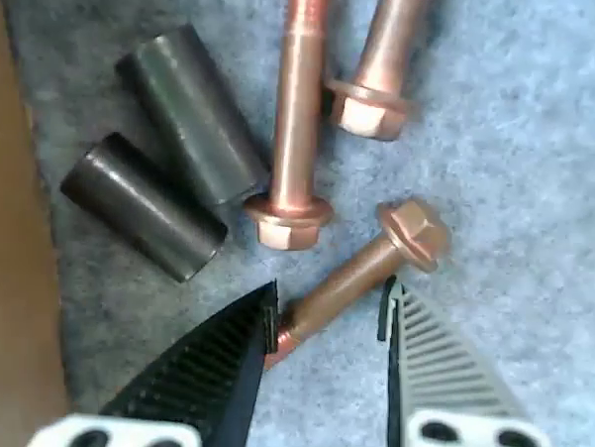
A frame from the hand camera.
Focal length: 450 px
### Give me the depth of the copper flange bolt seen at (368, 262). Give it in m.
0.125 meters.

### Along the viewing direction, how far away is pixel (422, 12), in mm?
97 millimeters.

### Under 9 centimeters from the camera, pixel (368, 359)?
No.

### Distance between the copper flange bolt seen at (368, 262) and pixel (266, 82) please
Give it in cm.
5.5 centimeters.

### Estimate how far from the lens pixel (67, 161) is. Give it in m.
0.120 meters.

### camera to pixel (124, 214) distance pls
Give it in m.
0.110 meters.

